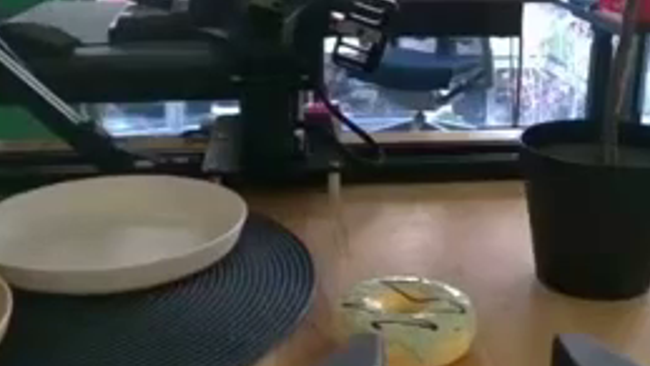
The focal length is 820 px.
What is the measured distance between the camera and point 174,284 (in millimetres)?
555

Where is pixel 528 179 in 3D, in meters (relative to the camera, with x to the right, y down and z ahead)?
(0.137, -0.002, 0.537)

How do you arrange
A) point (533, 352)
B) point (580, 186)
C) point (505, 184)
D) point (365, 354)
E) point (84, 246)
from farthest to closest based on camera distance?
1. point (505, 184)
2. point (84, 246)
3. point (580, 186)
4. point (533, 352)
5. point (365, 354)

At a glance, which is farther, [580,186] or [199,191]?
[199,191]

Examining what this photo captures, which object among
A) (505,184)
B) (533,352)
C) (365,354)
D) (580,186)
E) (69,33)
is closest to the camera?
(365,354)

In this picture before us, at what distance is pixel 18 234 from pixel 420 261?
0.974 feet

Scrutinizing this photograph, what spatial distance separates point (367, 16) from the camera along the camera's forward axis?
59.8 cm

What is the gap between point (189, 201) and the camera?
666 mm

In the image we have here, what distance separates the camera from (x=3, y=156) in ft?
2.57

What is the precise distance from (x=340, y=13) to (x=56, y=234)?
0.890 ft

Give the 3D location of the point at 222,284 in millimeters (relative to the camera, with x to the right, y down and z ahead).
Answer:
(-68, 69, 554)

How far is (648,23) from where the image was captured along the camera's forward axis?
2.45 meters

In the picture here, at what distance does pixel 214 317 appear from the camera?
507 mm

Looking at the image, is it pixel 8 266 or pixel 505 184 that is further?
pixel 505 184

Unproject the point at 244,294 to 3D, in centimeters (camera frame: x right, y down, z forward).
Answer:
(-5.1, 7.3, 53.7)

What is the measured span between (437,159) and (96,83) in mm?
473

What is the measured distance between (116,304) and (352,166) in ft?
0.98

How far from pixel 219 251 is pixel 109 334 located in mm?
110

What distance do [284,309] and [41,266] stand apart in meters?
0.18

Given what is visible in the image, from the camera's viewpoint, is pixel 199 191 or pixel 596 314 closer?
pixel 596 314

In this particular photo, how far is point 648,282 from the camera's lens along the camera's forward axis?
0.53 meters

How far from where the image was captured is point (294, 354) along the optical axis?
0.47 metres

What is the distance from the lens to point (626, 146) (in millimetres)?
559
